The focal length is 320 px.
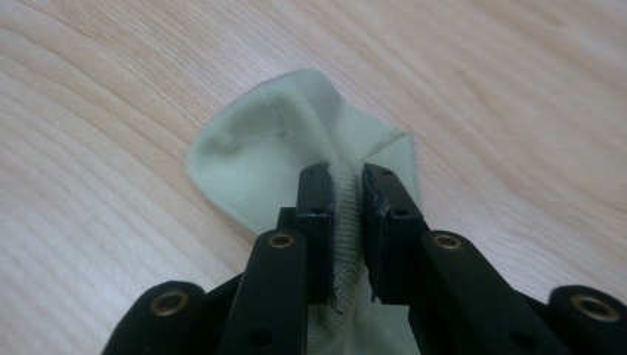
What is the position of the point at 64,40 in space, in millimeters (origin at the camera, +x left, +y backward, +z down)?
(105, -134, -57)

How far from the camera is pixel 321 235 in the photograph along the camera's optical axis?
0.247 feet

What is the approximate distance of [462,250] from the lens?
0.068 meters

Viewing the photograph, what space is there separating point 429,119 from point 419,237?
0.075 m

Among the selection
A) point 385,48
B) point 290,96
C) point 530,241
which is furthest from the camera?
point 385,48

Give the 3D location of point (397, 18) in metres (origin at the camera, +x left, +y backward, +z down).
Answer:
(-0.039, -0.150, -0.074)

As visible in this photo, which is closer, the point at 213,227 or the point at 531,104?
the point at 213,227

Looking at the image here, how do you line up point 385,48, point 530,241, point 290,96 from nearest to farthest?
point 290,96, point 530,241, point 385,48

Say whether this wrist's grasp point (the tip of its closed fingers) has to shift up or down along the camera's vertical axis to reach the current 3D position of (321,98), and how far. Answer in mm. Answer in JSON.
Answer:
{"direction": "up", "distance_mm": 33}

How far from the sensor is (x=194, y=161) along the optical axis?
11.0cm

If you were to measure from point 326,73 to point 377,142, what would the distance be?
4.5 cm

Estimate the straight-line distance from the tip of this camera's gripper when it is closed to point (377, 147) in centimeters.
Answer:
2.2

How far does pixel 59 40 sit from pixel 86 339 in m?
0.119

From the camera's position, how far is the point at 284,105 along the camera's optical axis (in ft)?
0.336

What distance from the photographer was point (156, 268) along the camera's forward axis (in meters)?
0.110

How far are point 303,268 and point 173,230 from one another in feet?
0.233

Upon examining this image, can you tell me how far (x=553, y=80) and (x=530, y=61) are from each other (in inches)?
0.53

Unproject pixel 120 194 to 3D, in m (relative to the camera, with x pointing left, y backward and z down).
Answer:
(0.070, -0.117, 0.006)

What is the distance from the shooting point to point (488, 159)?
0.130m

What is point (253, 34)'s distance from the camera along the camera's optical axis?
14.1 cm

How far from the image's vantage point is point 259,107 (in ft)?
0.339

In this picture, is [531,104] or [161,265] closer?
[161,265]

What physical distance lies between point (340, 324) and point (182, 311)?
4.6cm

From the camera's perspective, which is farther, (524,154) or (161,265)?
(524,154)

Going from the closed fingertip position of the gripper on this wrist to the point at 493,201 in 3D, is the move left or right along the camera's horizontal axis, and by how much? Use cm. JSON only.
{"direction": "right", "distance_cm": 6.2}

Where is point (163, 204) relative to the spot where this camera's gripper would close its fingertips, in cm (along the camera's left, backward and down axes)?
(6.3, -0.4, 0.4)

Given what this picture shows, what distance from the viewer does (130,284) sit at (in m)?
0.108
